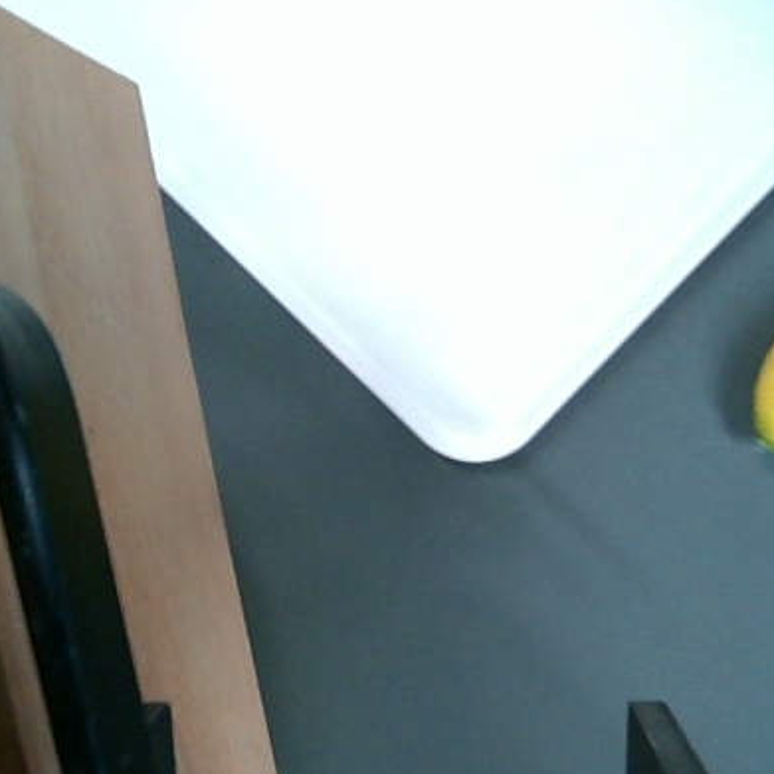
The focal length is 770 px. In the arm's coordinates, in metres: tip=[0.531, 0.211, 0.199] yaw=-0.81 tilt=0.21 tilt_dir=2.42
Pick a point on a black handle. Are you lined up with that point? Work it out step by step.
Black handle: at (38, 513)
Going straight down, the gripper lands at: (519, 497)
Error right in the picture ≈ -0.030 m
Error up in the picture ≈ 0.054 m, after correcting for the viewing angle (in raw pixels, the point is below the landing spot)
Picture right, in the arm's axes = (cos(yaw), sin(yaw)) = (cos(-0.81), sin(-0.81)) = (0.689, -0.724)
Picture up, in the arm's axes = (-sin(yaw), cos(yaw)) = (0.724, 0.689)
Move = error right · picture right + error up · picture up = -0.030 · (0.689, -0.724) + 0.054 · (0.724, 0.689) = (0.018, 0.059) m
New position = tip + move = (0.531, 0.211) + (0.018, 0.059) = (0.549, 0.270) m
Distance to move = √(0.018² + 0.059²) = 0.062 m
Lined up (within 0.02 m)? 0.062 ≥ 0.02, so no
